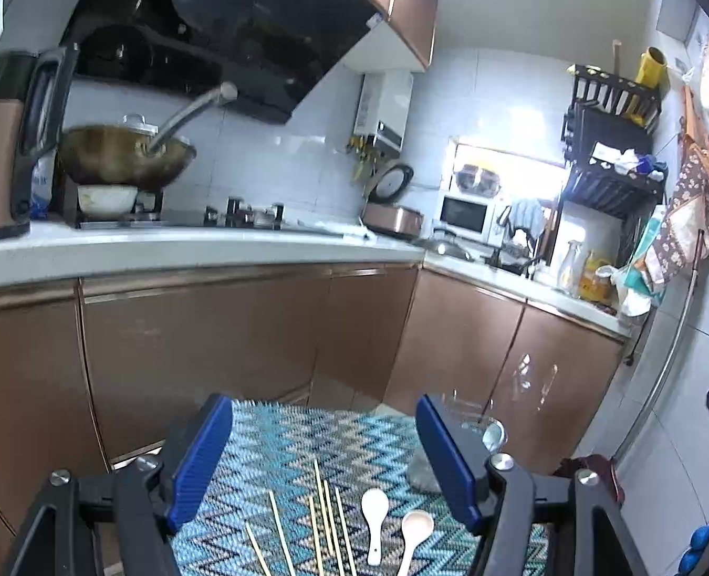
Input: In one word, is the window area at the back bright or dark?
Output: Bright
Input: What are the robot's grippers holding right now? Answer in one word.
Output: Nothing
Input: Calculate the distance from the zigzag blue cloth at (277, 457) to point (168, 256). Answer in cm. Use a full sentence.
Output: A straight line from the zigzag blue cloth at (277, 457) to point (168, 256) would be 37.7 centimeters long.
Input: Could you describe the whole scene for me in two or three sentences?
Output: This is a kitchen with glossy brown cabinets, a pale countertop, a gas stove with a pan on it, and a dark range hood above. In the foreground, two black robot grippers with blue pads reach over a zigzag-patterned cloth holding chopsticks, two spoons and a clear container with utensils. A black rack and hanging items are on the right, near a bright window.
